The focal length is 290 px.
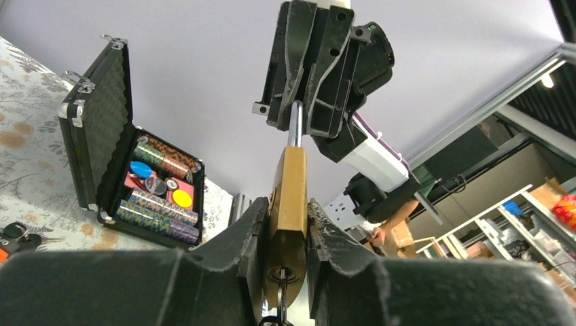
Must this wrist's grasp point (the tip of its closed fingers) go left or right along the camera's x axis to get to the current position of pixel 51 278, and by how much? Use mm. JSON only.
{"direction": "left", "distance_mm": 24}

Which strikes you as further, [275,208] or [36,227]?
[36,227]

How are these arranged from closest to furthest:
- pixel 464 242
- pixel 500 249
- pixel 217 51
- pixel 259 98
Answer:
1. pixel 217 51
2. pixel 259 98
3. pixel 500 249
4. pixel 464 242

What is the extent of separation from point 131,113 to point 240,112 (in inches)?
10.70

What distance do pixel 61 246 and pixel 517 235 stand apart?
183.81 inches

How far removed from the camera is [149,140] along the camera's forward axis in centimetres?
72.7

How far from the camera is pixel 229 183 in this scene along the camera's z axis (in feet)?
3.057

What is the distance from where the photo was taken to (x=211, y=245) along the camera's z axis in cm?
8.5

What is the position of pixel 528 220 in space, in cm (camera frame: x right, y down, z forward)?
(308.4, 69.9, 371.9)

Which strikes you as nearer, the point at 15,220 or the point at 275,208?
the point at 275,208

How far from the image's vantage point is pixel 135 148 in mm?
678

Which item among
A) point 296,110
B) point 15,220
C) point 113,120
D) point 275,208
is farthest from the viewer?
point 113,120

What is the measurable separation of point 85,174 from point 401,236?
335.6 cm

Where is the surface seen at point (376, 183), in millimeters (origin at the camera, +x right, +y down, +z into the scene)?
(152, 31, 508)

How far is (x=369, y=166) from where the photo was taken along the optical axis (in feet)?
1.497

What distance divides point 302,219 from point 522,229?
4.597 m

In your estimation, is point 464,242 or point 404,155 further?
point 464,242

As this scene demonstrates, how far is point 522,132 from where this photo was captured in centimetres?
442.4

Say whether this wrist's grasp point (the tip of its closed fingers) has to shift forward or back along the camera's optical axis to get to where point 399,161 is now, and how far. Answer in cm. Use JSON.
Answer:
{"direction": "forward", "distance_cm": 34.6}

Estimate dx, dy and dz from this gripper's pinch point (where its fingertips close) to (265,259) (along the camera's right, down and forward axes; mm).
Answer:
(-7, 17, -38)

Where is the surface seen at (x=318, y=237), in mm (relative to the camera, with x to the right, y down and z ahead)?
(9, 23, 94)

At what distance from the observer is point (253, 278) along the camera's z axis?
9.1cm

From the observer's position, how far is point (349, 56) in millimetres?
253

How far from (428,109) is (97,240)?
33.59 inches

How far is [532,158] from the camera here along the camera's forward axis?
4306mm

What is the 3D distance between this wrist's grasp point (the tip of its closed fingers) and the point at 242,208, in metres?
0.780

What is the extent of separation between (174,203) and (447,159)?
896 mm
